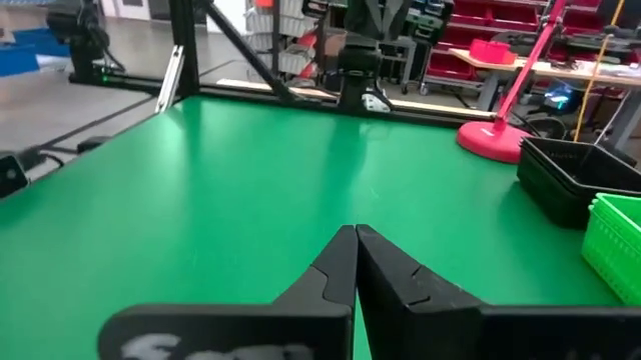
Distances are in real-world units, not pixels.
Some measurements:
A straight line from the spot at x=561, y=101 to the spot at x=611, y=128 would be 0.57 m long.
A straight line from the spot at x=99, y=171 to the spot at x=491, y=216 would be 0.50 m long.
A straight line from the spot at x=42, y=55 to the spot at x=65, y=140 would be 1.86 m long.
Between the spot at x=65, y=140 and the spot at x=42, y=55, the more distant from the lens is the spot at x=42, y=55.
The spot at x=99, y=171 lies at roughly 0.41 m from the camera.
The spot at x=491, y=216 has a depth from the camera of 0.41 m.
